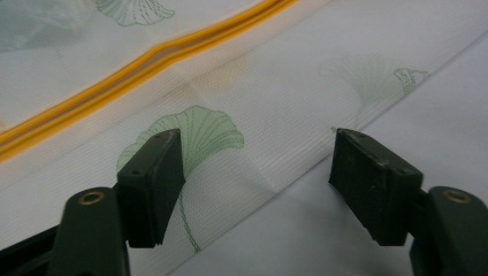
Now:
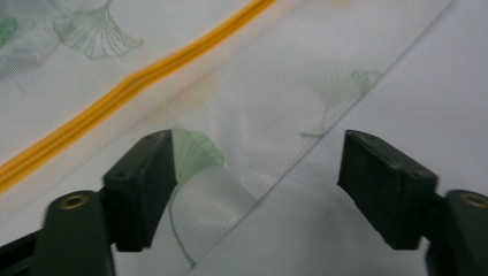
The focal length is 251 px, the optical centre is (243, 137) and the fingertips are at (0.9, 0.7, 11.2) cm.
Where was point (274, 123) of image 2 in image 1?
[306, 114]
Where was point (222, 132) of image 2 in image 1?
[246, 116]
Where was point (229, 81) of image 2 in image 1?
[263, 65]
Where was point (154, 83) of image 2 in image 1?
[184, 59]
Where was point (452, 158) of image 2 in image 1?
out of view
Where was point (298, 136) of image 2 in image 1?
[329, 130]
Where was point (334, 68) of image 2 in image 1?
[376, 63]
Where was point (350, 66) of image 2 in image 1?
[394, 62]
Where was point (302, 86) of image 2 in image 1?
[339, 78]
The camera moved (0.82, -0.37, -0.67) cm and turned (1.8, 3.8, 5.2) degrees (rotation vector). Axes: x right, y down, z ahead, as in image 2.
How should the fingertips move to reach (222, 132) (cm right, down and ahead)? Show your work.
Same point in image 1: (246, 116)
Lens distortion: small
Corrected for the turn = (246, 116) rotated by (-1.8, -3.8, -5.2) degrees = (228, 124)
Shift in y = 124 − 132 = -8 px, too small to triangulate
Depth ≈ 13.5 cm
Right of the camera = (x − centre x) × depth ÷ focal length = (222 − 243) × 13.5 ÷ 251 = -1.1 cm
Down from the camera = (y − centre y) × depth ÷ focal length = (132 − 137) × 13.5 ÷ 251 = -0.3 cm
From the fingertips = (right, down, depth) − fingertips = (-1.1, -0.3, 13.5) − (0.9, 0.7, 11.2) = (-2.0, -1.0, 2.3) cm
Would closing now pinch that exact spot? no
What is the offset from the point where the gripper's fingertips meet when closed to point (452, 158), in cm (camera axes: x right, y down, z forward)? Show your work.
Same point in image 1: out of view, so can't triangulate
Depth ≈ 11.8 cm
Right of the camera ≈ 10.0 cm
Down from the camera ≈ 1.0 cm
From the fingertips = (right, down, depth) − fingertips = (10.0, 1.0, 11.8) − (0.9, 0.7, 11.2) = (9.1, 0.3, 0.6) cm
Would closing now pinch that exact spot? no
